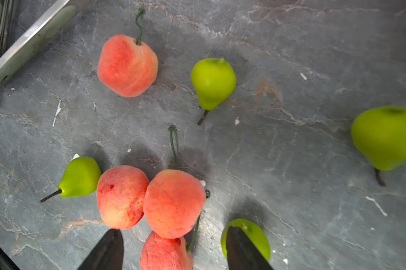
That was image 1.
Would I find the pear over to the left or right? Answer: right
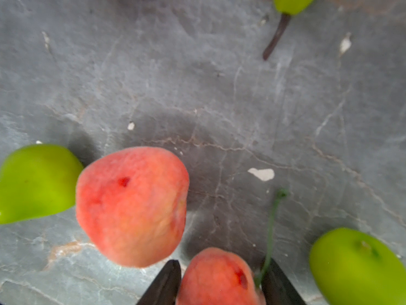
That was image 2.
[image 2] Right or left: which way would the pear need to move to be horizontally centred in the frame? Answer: right
